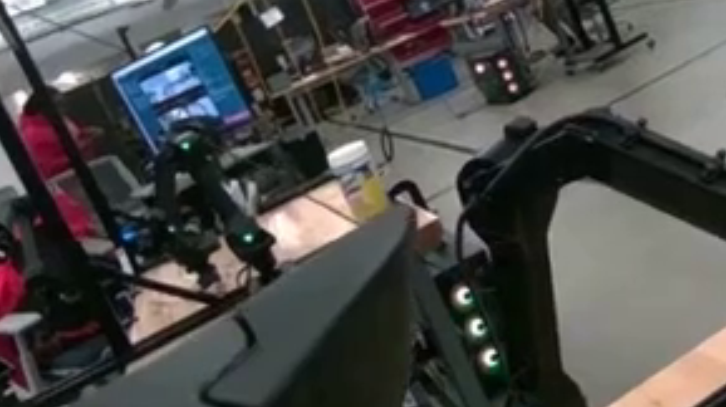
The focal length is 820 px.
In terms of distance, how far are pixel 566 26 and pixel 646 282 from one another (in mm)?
3220

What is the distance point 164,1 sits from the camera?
5287 mm

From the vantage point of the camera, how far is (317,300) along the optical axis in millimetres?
80

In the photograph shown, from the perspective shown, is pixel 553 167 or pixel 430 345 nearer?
pixel 553 167

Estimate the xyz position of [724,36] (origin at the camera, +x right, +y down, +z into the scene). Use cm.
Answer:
(257.4, -117.8, 539.2)

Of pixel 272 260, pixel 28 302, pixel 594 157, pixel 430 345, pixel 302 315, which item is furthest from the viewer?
pixel 28 302

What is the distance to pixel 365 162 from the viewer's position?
2.19 m

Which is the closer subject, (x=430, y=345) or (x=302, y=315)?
(x=302, y=315)

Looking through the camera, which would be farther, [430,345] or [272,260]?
[430,345]

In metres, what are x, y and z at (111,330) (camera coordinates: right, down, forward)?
(-0.561, 0.284, 2.081)

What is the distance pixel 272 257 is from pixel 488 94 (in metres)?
4.16

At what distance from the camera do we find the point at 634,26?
5825mm

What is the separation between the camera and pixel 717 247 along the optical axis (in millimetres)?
3019

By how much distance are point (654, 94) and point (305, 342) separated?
17.669 ft

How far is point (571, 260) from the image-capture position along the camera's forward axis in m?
3.58

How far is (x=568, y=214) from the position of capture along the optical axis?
4.10 metres

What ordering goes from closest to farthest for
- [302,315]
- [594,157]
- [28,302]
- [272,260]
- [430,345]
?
[302,315]
[594,157]
[272,260]
[430,345]
[28,302]

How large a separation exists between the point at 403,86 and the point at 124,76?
278.2 centimetres

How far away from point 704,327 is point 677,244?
0.69 metres

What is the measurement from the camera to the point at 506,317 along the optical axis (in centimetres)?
67.0

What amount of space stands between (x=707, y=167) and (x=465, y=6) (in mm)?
5356

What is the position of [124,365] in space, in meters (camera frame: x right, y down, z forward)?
(-0.529, 0.363, 2.072)

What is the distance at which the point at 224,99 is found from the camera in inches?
133.40
